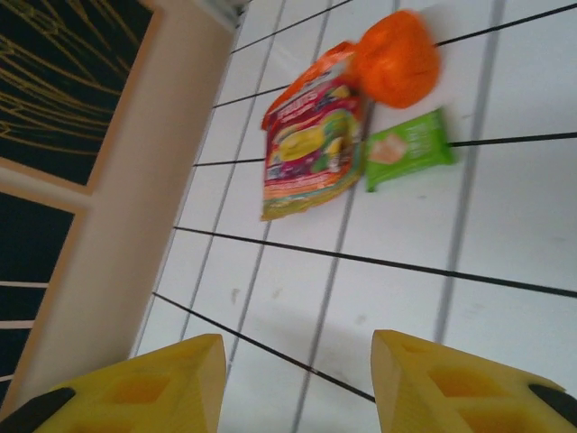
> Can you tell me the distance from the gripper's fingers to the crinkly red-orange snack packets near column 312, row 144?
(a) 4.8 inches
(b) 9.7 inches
(b)
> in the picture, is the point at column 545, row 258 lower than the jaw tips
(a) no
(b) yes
(a)
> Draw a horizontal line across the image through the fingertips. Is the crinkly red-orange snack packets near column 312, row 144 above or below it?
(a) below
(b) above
(b)
